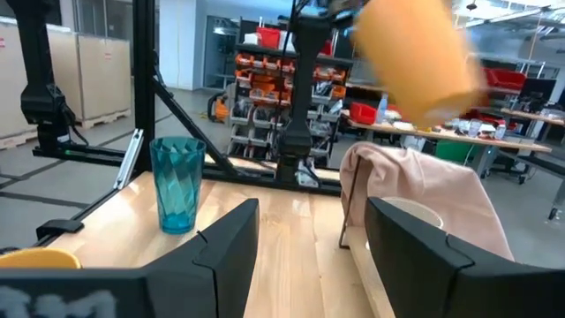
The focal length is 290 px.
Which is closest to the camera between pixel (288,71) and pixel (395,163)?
Pixel (395,163).
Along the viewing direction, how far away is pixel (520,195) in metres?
Around 3.3 meters.
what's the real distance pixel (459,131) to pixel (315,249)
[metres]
Around 2.5 meters.
